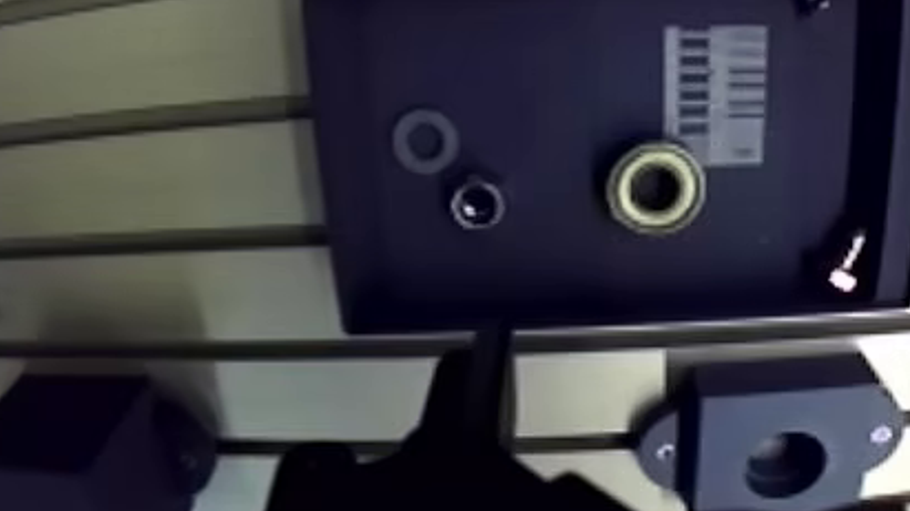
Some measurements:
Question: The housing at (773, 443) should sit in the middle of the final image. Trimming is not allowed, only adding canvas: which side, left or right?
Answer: right

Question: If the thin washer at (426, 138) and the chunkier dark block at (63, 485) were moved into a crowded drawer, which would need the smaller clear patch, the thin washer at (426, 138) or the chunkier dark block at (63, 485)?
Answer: the thin washer

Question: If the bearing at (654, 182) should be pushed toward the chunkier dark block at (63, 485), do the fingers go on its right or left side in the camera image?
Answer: right

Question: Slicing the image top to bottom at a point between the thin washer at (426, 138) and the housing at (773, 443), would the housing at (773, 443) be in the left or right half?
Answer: right

